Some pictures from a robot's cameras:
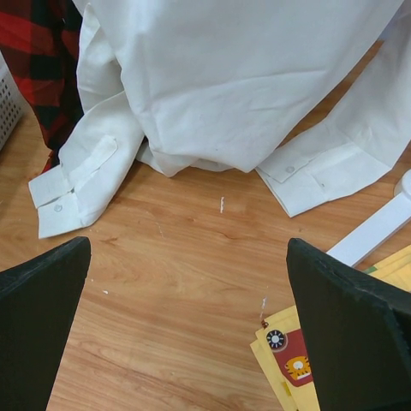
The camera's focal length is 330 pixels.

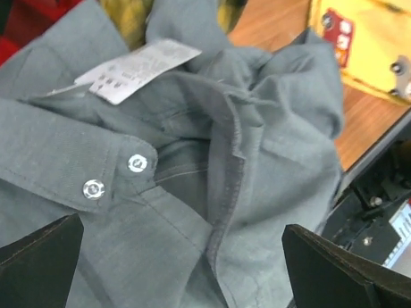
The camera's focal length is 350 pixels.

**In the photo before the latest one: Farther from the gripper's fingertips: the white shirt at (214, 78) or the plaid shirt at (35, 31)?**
the plaid shirt

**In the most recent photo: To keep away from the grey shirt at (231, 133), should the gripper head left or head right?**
left

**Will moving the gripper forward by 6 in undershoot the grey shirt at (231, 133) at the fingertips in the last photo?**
nope

